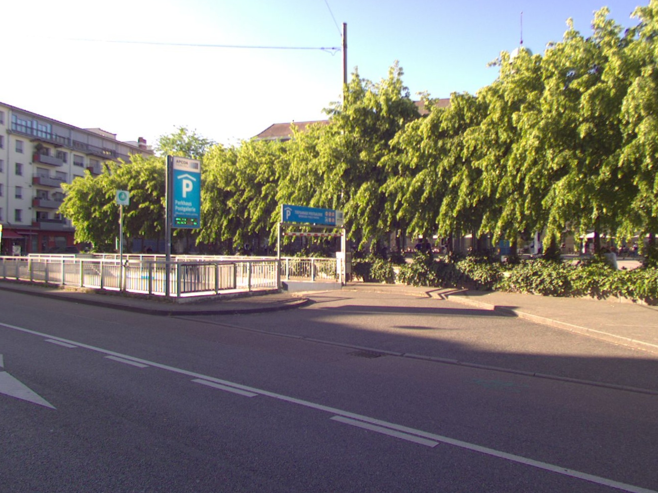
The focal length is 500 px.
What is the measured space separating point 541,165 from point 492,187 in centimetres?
162

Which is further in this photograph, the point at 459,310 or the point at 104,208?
the point at 104,208

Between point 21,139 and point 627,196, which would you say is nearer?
point 627,196

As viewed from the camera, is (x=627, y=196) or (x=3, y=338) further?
(x=627, y=196)

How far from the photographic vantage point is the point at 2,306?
1318 centimetres

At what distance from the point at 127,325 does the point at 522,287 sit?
11424 mm

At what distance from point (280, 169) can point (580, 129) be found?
14920 millimetres

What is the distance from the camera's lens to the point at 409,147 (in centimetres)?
1768

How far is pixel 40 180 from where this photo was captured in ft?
202

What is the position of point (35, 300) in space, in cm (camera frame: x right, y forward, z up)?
(-919, 1518, -166)

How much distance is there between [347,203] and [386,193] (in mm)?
2245

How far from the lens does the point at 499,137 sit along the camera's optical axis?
51.8 ft

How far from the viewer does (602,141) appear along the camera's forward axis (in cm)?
1347

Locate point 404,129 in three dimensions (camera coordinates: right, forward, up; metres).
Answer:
(2.80, 18.90, 4.27)

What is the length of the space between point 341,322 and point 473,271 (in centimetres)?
755

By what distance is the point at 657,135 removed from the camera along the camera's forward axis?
1169 cm

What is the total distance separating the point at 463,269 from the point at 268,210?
12.4 metres

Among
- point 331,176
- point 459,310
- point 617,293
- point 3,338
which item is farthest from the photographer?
point 331,176

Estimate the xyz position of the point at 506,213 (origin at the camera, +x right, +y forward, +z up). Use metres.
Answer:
(5.11, 14.89, 0.94)

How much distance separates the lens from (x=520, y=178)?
14576 millimetres

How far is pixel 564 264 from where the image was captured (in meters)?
15.5

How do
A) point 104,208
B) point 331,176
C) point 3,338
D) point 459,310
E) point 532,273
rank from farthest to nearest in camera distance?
point 104,208 → point 331,176 → point 532,273 → point 459,310 → point 3,338

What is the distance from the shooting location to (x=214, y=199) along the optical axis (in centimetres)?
2827
